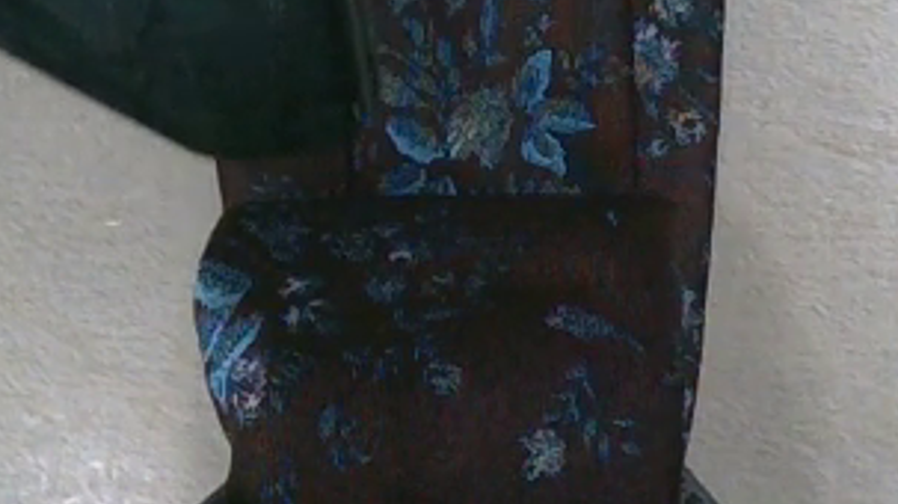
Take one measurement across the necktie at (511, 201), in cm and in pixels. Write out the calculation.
Real size: about 5.5 cm
Edge pixels: (223, 184), (708, 213)
Size in the image = sqrt((708 - 223)^2 + (213 - 184)^2) = 486 px
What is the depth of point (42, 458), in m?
0.158
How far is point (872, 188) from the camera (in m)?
0.153
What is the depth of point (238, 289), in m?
0.124
